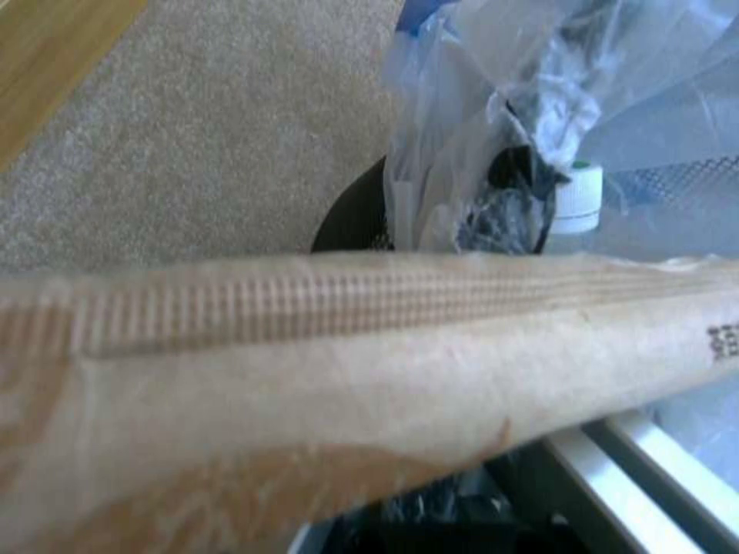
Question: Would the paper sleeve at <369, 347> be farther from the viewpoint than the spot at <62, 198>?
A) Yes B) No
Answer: B) No

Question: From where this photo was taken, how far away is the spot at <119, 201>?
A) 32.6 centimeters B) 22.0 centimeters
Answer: A) 32.6 centimeters

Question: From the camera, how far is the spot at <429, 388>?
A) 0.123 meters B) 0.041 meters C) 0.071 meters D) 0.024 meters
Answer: C) 0.071 meters

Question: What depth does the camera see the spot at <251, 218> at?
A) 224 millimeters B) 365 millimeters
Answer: B) 365 millimeters

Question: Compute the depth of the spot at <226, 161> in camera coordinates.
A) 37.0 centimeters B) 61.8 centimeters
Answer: A) 37.0 centimeters

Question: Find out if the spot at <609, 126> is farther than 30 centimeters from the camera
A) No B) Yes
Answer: A) No

